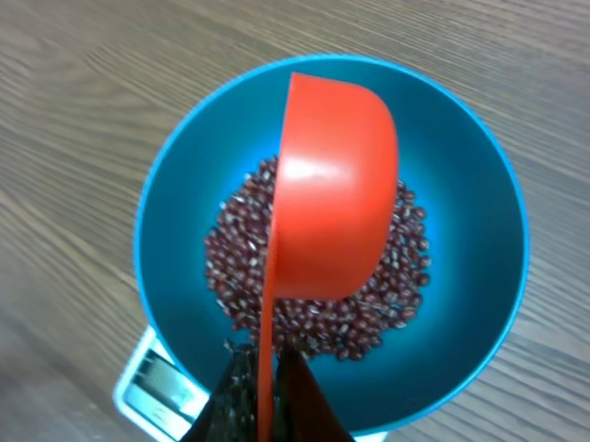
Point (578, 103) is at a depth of 10.9 inches.
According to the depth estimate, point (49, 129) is 12.7 inches from the camera.
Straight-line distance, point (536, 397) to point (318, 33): 11.4 inches.
